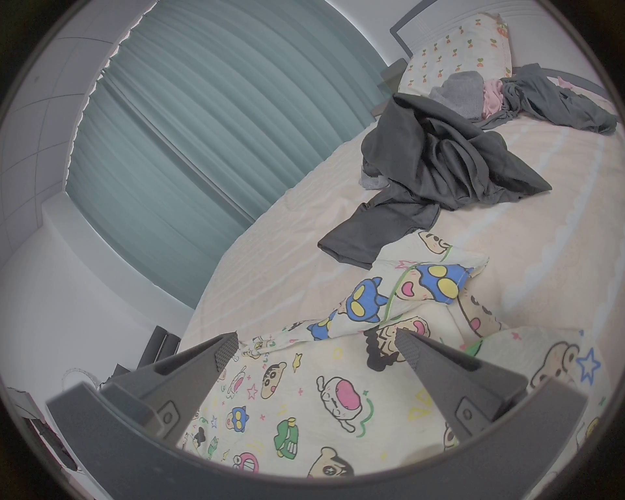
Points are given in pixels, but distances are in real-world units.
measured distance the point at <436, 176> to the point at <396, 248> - 101 millimeters
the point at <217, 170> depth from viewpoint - 1152 millimeters
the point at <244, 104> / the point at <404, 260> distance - 1423 millimeters
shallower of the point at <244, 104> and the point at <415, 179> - the point at <415, 179>
